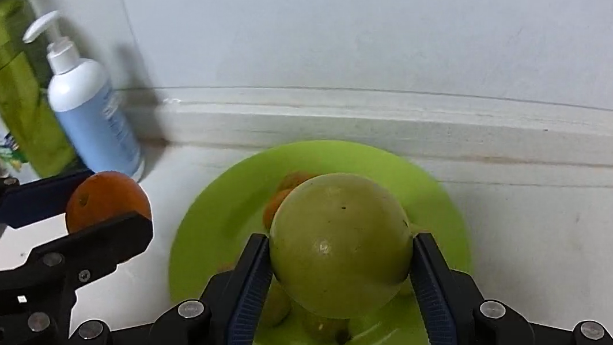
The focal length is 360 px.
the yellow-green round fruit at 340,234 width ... 4.4 cm
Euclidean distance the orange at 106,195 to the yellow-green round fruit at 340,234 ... 9.8 cm
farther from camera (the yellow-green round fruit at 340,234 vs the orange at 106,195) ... The orange
